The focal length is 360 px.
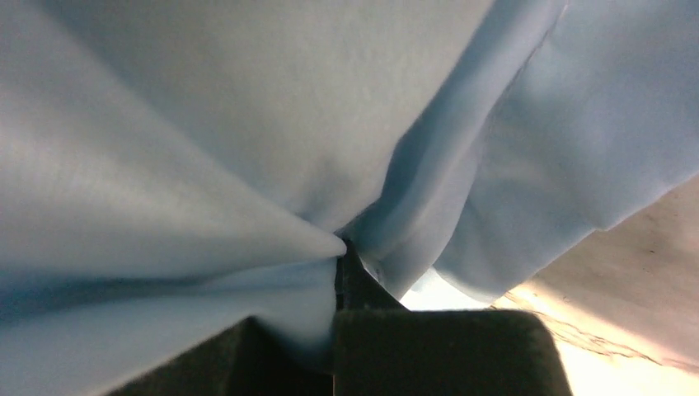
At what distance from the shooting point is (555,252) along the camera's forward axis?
0.095 meters

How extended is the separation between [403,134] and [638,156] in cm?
4.8

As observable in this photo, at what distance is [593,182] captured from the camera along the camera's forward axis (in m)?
0.074

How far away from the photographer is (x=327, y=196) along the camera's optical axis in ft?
0.315

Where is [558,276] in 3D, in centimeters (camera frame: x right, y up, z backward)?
(6.1, -2.2, -10.4)

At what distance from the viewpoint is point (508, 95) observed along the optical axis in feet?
0.258

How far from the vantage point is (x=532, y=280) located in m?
0.114

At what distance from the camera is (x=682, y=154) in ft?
0.197

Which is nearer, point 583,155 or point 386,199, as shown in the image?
point 583,155

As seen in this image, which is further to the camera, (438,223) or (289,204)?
(438,223)

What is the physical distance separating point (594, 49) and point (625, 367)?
0.098 metres

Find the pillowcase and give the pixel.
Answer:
(247, 124)

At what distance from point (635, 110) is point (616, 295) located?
0.176 ft

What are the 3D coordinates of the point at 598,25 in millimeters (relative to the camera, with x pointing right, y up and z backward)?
(41, 29, -59)

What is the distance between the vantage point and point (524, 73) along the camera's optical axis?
0.074 m

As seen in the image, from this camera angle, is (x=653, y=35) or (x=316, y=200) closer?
(x=653, y=35)

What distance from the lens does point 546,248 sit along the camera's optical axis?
0.097 metres

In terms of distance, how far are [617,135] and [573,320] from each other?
7.0 cm
